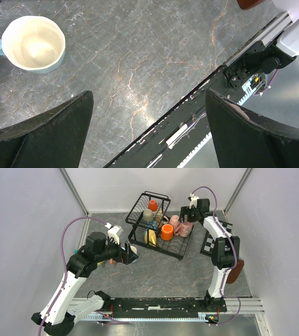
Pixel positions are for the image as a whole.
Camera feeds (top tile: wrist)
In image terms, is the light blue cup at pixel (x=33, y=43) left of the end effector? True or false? True.
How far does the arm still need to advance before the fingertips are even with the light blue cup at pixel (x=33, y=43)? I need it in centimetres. 19.2
